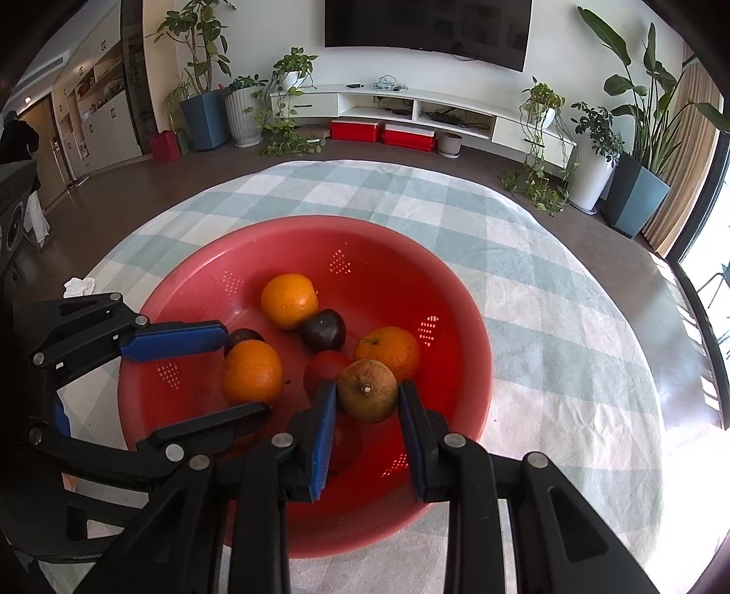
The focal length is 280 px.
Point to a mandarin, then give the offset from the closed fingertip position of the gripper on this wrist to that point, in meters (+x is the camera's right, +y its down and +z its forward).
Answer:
(387, 352), offset (0.010, -0.018, 0.020)

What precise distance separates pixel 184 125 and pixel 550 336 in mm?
3071

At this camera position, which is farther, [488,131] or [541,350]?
[488,131]

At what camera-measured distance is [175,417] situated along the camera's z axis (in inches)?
4.72

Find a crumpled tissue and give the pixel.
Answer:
[78,287]

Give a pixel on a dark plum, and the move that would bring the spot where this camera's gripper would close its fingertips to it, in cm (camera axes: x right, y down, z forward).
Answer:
[322,328], offset (-2.7, -3.0, 4.0)

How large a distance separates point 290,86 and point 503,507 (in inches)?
88.04

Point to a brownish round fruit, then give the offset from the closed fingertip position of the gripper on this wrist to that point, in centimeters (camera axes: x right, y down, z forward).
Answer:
(367, 384), offset (0.0, -1.0, -1.8)

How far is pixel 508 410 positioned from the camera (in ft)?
0.525

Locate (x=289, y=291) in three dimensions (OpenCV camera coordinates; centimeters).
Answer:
(-4.9, -1.7, 17.2)

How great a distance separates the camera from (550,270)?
0.246 meters

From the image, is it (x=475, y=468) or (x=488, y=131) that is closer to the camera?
(x=475, y=468)

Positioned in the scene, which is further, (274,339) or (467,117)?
(467,117)

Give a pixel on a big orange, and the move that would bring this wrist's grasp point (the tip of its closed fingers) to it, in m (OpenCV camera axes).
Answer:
(252, 372), offset (-0.054, -0.011, -0.008)

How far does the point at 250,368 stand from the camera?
12.2 centimetres

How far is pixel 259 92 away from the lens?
1436 mm

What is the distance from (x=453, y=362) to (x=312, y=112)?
2006 millimetres

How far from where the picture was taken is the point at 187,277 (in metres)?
0.153

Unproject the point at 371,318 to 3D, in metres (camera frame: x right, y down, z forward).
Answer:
(0.004, 0.001, 0.193)

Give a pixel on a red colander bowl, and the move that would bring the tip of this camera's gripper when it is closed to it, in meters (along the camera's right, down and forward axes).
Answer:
[461,328], offset (0.047, -0.031, 0.006)

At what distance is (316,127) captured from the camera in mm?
1780

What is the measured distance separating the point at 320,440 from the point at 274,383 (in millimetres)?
55

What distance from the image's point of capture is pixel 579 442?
141 mm
